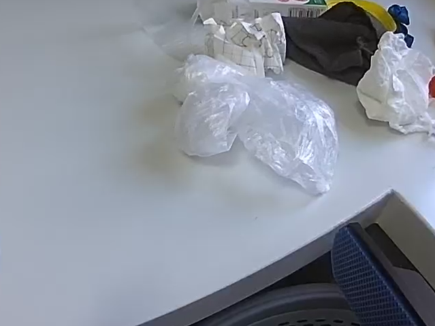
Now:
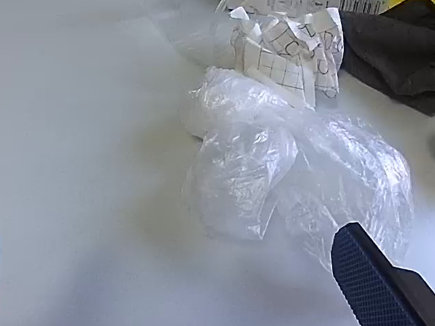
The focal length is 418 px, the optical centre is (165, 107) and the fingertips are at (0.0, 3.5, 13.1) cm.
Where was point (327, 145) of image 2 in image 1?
[270, 96]
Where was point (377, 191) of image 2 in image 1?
[306, 123]
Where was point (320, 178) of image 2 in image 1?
[266, 117]
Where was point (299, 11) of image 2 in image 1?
[254, 18]
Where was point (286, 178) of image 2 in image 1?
[242, 117]
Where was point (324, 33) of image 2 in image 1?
[270, 30]
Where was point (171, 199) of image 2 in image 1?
[162, 144]
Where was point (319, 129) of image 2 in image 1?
[264, 86]
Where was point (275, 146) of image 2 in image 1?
[233, 95]
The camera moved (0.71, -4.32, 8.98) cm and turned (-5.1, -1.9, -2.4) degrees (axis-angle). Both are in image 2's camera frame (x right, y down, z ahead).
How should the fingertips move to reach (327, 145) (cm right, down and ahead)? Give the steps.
Match in image 1: (270, 96)
Lens distortion: large, but it has little effect on this depth
With the camera's turn undone = (270, 96) rotated by (5.1, 1.9, 2.4) degrees = (287, 63)
Disparity in y = 63 - 145 = -82 px
Pixels from centre = 63 - 107 = -44 px
Depth = (focal length · move down - pixels from centre · move ahead) / disparity = (418 · (-4.32) - (-44) · 8.98) / (-82) = (-1805.76 - (-395.12)) / (-82) = -1410.64 / (-82) = 17.2 cm
Right of the camera ≈ 7.1 cm
Down from the camera ≈ 1.7 cm
From the fingertips = (right, down, depth) - fingertips = (7.1, 1.7, 17.2) - (0.0, 3.5, 13.1) = (7.1, -1.8, 4.1) cm
Between the fingers? no
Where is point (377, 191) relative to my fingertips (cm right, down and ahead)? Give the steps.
Match in image 1: (306, 123)
Lens distortion: too large to triangulate
Depth by eye ≈ 15.4 cm
Right of the camera ≈ 8.8 cm
Down from the camera ≈ 3.5 cm
From the fingertips = (right, down, depth) - fingertips = (8.8, 3.5, 15.4) - (0.0, 3.5, 13.1) = (8.8, 0.0, 2.3) cm
Between the fingers? no
